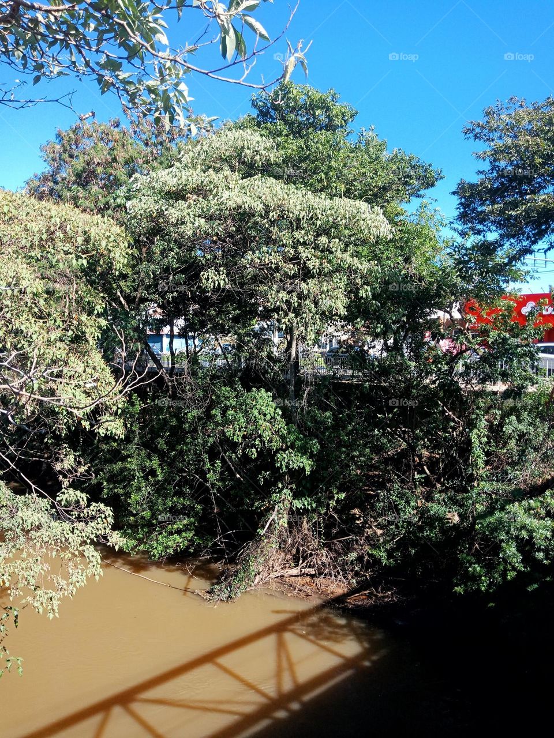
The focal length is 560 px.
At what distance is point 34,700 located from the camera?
5.27 meters

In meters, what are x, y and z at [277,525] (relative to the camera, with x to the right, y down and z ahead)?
(0.01, 2.01, 7.21)

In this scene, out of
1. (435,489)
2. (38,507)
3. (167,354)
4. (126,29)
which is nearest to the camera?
(126,29)

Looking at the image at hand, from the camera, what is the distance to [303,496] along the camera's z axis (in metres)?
7.45

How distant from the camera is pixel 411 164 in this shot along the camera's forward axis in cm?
1451

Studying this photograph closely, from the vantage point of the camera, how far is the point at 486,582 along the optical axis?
5715 millimetres

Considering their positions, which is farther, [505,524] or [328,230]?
[328,230]

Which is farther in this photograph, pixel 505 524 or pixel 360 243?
pixel 360 243

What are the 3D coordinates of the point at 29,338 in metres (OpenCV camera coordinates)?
(-2.32, -0.28, 5.27)

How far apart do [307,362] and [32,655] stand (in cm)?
471

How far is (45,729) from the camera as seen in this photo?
4.84 meters

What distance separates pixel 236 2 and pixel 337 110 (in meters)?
12.4

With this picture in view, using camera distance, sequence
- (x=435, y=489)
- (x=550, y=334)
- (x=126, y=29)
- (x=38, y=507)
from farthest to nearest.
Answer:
(x=550, y=334)
(x=435, y=489)
(x=38, y=507)
(x=126, y=29)

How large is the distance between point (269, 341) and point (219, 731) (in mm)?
4924

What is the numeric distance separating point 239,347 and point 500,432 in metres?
3.76

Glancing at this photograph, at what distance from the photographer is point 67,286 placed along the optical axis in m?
6.46

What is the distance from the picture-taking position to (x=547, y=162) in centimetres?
1112

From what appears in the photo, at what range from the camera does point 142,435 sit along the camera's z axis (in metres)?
8.24

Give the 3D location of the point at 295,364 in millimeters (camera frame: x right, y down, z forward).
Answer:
(254, -60, 7852)

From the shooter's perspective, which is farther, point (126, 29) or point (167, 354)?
point (167, 354)

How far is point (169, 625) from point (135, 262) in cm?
490

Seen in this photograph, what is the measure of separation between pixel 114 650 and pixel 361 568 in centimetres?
320

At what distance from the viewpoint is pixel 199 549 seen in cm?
825
